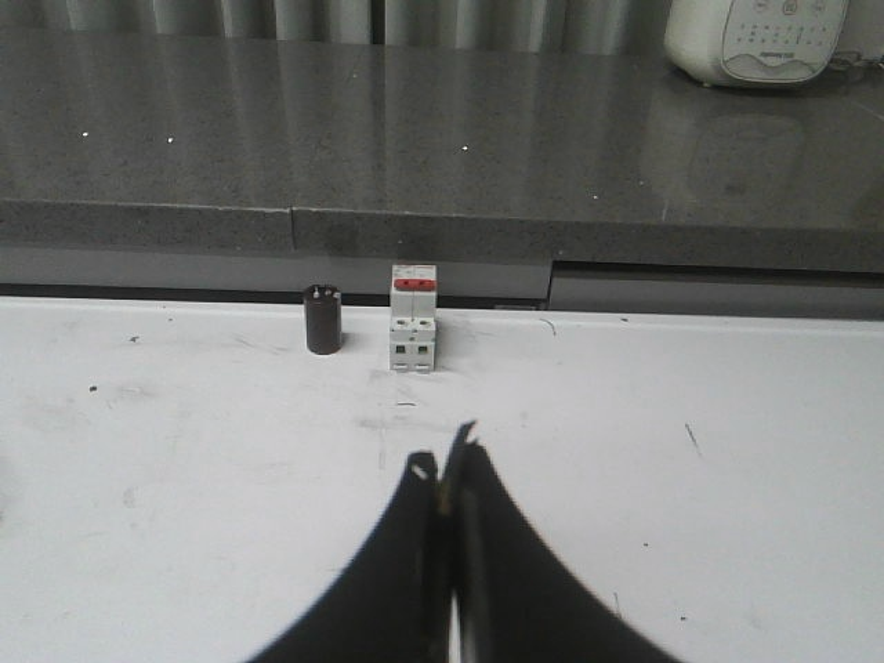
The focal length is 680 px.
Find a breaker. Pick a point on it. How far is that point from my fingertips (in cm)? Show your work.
Where the fingertips would meet: pixel (455, 502), depth ≈ 11.7 cm
Breaker: pixel (412, 289), depth ≈ 51.5 cm
Ahead = object depth − fingertip depth = 51.5 − 11.7 = 39.8 cm
Right of the fingertips ≈ -2.2 cm
Down from the fingertips ≈ -5.2 cm
Total distance = √(ahead² + right² + down²) = √(39.8² + (-2.2)² + (-5.2)²) = 40.2 cm
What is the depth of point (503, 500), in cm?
9.2
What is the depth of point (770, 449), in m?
0.484
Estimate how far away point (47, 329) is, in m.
0.570
